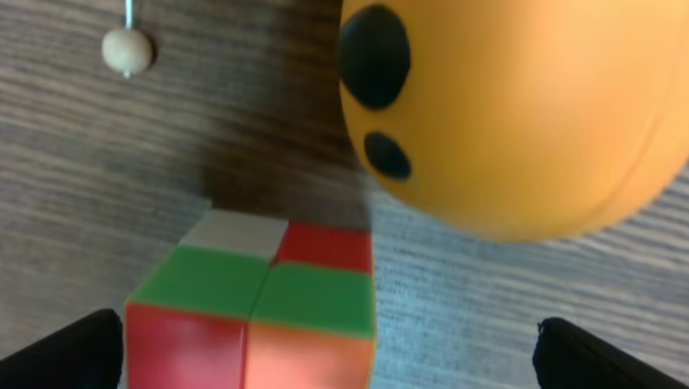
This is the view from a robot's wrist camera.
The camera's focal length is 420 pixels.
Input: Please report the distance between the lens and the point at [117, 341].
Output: 92 mm
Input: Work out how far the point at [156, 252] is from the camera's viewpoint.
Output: 132 mm
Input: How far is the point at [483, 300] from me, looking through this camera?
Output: 132 mm
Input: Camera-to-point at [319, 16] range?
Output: 108 mm
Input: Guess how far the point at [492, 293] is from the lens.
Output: 131 mm
